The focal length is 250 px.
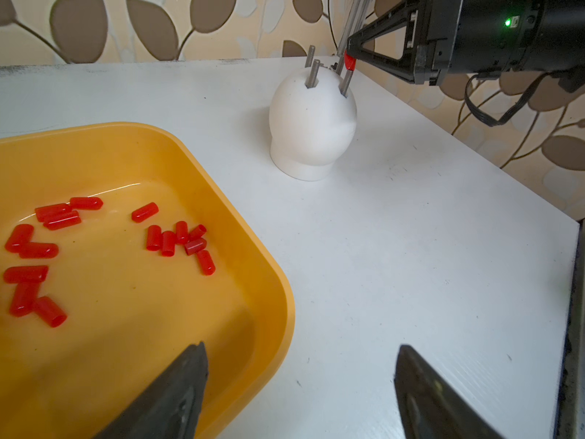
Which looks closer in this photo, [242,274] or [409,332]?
[242,274]

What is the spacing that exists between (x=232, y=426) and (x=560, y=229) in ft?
2.032

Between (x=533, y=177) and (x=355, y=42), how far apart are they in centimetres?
56.9

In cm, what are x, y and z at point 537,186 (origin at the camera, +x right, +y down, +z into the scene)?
(56.9, -7.2, 54.7)

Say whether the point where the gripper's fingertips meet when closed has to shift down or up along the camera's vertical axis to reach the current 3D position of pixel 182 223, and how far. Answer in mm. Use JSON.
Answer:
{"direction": "up", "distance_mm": 46}

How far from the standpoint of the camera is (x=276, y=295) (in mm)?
180

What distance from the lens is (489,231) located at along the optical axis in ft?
1.258

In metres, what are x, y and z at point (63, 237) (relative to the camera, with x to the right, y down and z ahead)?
(-0.199, 0.015, 0.220)

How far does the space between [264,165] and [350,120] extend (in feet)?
0.419

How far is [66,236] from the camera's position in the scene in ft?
0.725

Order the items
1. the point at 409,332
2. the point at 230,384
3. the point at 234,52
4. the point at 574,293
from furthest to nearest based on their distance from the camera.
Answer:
the point at 234,52
the point at 574,293
the point at 409,332
the point at 230,384

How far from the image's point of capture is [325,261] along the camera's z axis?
0.274 metres

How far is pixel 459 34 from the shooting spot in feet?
0.670

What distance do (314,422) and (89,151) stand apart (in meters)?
0.287

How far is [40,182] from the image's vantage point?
217 mm

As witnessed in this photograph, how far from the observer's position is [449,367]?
9.17 inches

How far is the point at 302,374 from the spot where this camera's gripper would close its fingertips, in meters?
0.126

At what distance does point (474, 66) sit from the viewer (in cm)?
21.7

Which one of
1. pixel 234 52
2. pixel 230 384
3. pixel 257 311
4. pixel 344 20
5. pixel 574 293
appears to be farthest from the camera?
pixel 344 20

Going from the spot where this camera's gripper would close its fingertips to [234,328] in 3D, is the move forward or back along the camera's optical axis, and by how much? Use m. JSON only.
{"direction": "forward", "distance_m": 0.111}

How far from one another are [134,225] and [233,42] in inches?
18.65

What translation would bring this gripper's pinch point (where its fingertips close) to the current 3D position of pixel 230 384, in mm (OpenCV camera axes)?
(-49, 64, 88)

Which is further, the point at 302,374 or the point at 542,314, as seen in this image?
the point at 542,314

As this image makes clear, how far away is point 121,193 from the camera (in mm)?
259

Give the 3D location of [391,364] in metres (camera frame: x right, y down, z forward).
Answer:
(0.091, 0.125, 0.222)

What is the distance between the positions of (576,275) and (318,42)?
739 mm

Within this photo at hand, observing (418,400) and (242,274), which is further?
(242,274)
